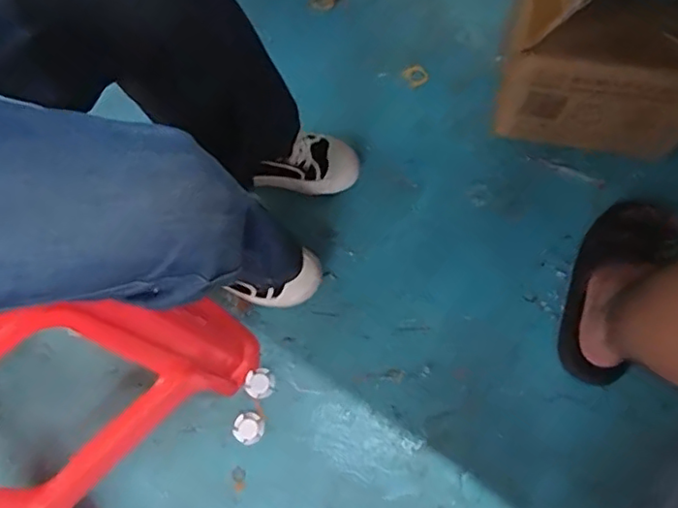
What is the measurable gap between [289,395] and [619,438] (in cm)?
43.0

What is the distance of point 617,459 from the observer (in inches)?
29.61

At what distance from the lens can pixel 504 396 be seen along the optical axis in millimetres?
808

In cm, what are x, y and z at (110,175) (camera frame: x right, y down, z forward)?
(-13.6, -4.7, 35.6)

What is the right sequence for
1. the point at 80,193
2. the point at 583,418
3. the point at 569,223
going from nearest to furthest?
the point at 80,193
the point at 583,418
the point at 569,223

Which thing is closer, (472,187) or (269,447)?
(269,447)

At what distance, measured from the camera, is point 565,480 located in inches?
30.27

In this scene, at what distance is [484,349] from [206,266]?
0.517 metres

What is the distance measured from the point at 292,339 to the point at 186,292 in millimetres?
415

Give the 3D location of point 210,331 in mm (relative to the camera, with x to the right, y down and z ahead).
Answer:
(-156, 94, 727)

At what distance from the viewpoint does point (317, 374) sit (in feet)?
2.712

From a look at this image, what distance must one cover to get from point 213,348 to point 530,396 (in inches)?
16.68

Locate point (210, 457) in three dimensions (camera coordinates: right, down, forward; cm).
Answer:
(-17.2, 27.2, 80.0)

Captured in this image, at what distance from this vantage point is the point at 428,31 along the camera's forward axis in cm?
102.1

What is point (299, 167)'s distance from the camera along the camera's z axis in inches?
34.36

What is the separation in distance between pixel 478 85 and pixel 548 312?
379mm

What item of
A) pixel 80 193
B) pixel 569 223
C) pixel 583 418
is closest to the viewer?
pixel 80 193

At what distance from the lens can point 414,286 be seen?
0.869 metres

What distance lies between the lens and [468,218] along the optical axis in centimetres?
89.9

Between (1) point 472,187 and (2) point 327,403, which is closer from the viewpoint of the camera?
(2) point 327,403

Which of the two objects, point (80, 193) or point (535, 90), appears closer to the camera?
point (80, 193)

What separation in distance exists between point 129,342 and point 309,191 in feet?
1.301

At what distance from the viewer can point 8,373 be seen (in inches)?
33.62
